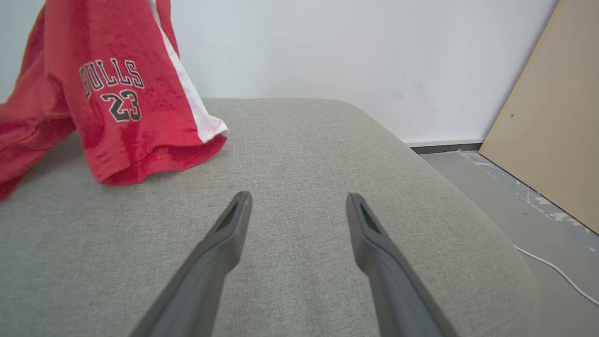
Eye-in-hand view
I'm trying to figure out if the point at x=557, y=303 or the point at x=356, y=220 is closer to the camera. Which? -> The point at x=356, y=220
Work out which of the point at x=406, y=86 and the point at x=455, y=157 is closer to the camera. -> The point at x=406, y=86
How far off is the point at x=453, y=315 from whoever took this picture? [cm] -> 17.9 cm
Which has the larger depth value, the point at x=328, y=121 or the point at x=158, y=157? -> The point at x=328, y=121
